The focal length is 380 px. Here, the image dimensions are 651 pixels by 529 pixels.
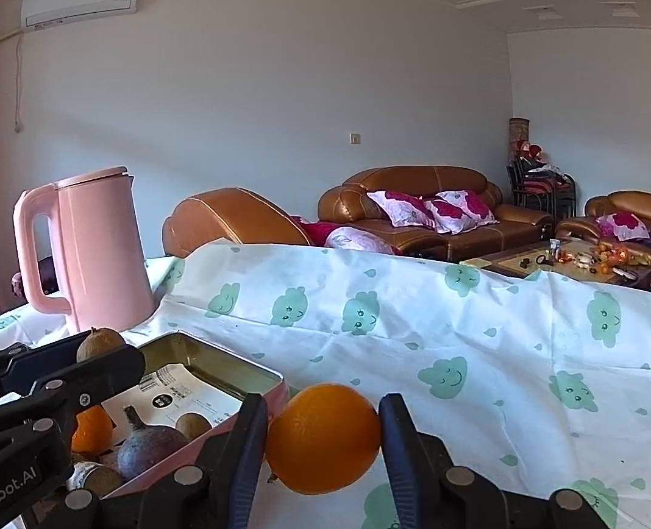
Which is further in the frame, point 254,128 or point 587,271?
point 254,128

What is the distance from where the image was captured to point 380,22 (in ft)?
9.503

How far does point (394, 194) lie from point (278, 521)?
262.0cm

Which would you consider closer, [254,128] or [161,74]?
[161,74]

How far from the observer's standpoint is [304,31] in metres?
2.566

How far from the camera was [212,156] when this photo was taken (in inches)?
94.90

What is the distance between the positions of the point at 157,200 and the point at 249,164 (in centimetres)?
69.3

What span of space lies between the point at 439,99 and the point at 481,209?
1.264 metres

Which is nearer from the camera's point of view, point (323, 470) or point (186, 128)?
point (323, 470)

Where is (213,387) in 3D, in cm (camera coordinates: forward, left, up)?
(31.1, 10.1, -10.9)

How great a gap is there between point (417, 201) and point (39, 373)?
2702 mm

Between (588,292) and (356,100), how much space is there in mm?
2944

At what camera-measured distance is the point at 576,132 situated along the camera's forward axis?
3.413m

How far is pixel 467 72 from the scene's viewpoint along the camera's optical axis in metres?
3.560

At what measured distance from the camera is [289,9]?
8.059ft

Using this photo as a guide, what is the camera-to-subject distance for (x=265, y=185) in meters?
2.659

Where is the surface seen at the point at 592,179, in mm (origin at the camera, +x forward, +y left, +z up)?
(3360, -2988, 1052)

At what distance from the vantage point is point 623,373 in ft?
0.917

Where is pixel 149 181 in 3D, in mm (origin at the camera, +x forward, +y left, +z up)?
(2211, 1139, 567)

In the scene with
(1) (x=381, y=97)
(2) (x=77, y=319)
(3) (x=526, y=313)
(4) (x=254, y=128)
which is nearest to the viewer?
(3) (x=526, y=313)

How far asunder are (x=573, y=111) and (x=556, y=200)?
1.210 metres

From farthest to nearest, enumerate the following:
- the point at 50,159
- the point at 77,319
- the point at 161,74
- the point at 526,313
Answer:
1. the point at 161,74
2. the point at 50,159
3. the point at 77,319
4. the point at 526,313

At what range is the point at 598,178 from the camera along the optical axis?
3294mm
